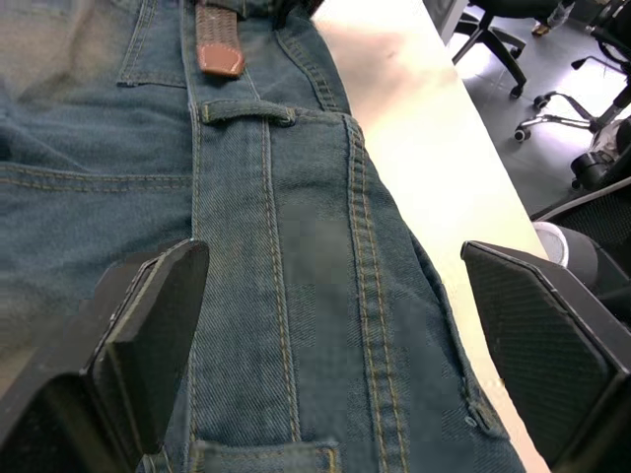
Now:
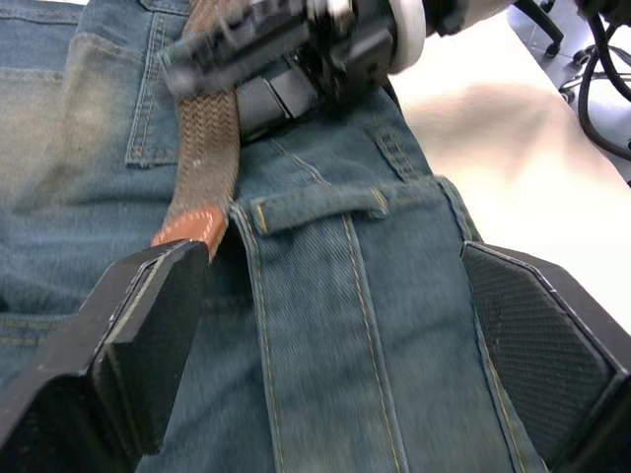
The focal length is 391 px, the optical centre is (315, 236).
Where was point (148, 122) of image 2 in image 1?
[137, 57]
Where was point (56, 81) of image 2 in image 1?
[61, 16]
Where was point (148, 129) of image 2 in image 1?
[136, 61]
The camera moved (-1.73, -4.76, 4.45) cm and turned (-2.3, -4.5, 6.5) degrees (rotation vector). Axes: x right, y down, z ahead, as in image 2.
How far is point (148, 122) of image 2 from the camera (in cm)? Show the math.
Same point in image 1: (137, 57)
Lens distortion: small
With the camera's turn undone = (137, 57) rotated by (2.3, 4.5, -6.5) degrees = (151, 64)
Parallax in y = 64 - 122 = -58 px
Pixels from centre = 64 - 236 = -172 px
Depth = (focal length * move down - pixels from centre * move ahead) / parallax = (391 * (-4.76) - (-172) * 4.45) / (-58) = (-1861.16 - (-765.4)) / (-58) = -1095.76 / (-58) = 18.9 cm
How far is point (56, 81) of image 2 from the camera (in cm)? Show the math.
Same point in image 1: (61, 16)
Lens distortion: small
With the camera's turn undone = (61, 16) rotated by (2.3, 4.5, -6.5) degrees = (75, 34)
Parallax in y = 34 - 81 = -47 px
Pixels from centre = 34 - 236 = -202 px
Depth = (focal length * move down - pixels from centre * move ahead) / parallax = (391 * (-4.76) - (-202) * 4.45) / (-47) = (-1861.16 - (-898.9)) / (-47) = -962.26 / (-47) = 20.5 cm
